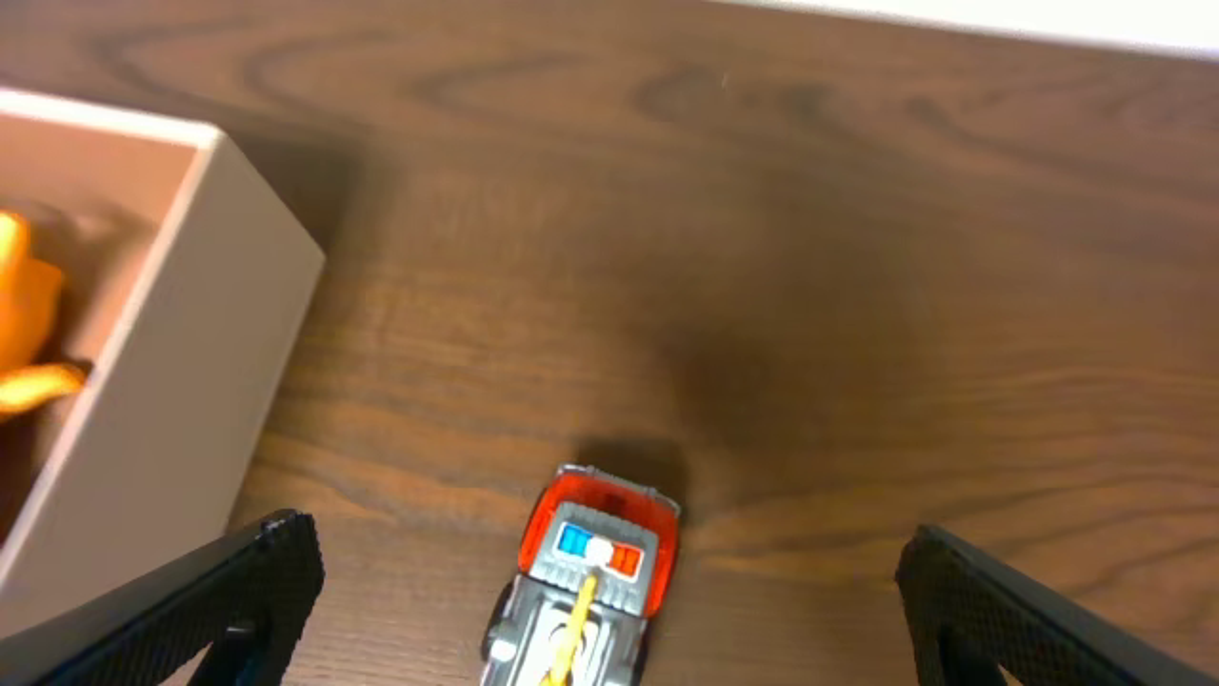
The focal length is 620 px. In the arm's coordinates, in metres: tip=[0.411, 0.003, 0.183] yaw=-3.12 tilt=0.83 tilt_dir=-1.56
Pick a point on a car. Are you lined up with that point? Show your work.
Car: at (602, 523)
Spot straight below the gripper: (601, 586)
Offset right in the image ≈ 0.000 m
Offset up in the image ≈ 0.021 m
Image right, in the arm's axes = (cos(yaw), sin(yaw)) = (cos(-3.12), sin(-3.12)) = (-1.000, -0.022)
Image up, in the arm's axes = (-sin(yaw), cos(yaw)) = (0.022, -1.000)
Move = offset right * image right + offset up * image up = 0.000 * (-1.000, -0.022) + 0.021 * (0.022, -1.000) = (0.000, -0.021) m
Target = tip + move = (0.411, 0.003) + (0.000, -0.021) = (0.411, -0.018) m
Distance to move = sqrt(0.000^2 + (-0.021)^2) = 0.021 m
Lined up (within 0.02 m)? 0.021 >= 0.02, so no
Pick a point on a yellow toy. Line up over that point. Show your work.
Yellow toy: at (35, 383)
Spot straight below the gripper: (601, 586)
Offset right in the image ≈ -0.253 m
Offset up in the image ≈ 0.082 m
Image right, in the arm's axes = (cos(yaw), sin(yaw)) = (cos(-3.12), sin(-3.12)) = (-1.000, -0.022)
Image up, in the arm's axes = (-sin(yaw), cos(yaw)) = (0.022, -1.000)
Move = offset right * image right + offset up * image up = -0.253 * (-1.000, -0.022) + 0.082 * (0.022, -1.000) = (0.255, -0.076) m
Target = tip + move = (0.411, 0.003) + (0.255, -0.076) = (0.666, -0.073) m
Distance to move = sqrt(0.255^2 + (-0.076)^2) = 0.266 m
Already lined up (within 0.02 m)? 0.266 >= 0.02, so no
